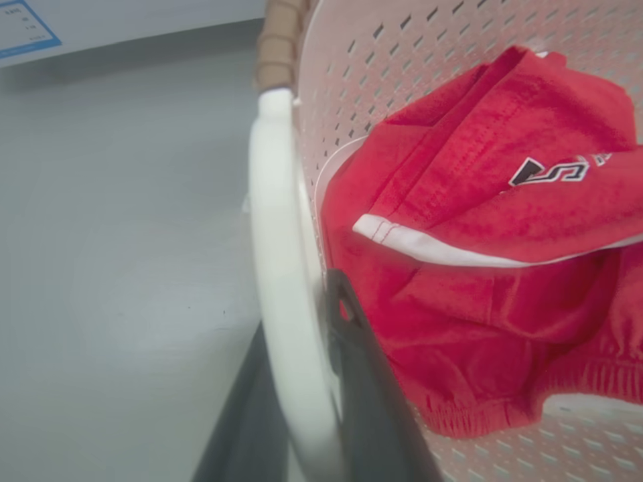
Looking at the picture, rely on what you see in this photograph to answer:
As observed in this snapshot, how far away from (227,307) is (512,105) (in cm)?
20.7

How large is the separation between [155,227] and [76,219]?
0.053 m

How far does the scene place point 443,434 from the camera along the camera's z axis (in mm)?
164

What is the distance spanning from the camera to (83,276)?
0.722ft

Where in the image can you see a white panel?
[159,17]

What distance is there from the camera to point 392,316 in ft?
0.575

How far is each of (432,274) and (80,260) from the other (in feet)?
0.746

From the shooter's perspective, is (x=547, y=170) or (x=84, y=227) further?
(x=84, y=227)

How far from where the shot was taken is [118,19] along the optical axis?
209 millimetres

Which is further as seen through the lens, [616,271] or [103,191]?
[103,191]

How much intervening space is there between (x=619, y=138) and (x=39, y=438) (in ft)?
1.256

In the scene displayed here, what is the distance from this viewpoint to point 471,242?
0.147 metres

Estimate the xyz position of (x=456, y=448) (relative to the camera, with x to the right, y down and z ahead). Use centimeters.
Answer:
(7.1, 10.8, 16.6)

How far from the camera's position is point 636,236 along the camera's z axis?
129mm

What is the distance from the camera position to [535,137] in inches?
6.18

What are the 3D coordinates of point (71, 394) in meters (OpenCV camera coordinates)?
(-0.171, 0.105, 0.214)

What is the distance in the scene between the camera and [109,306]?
221 millimetres
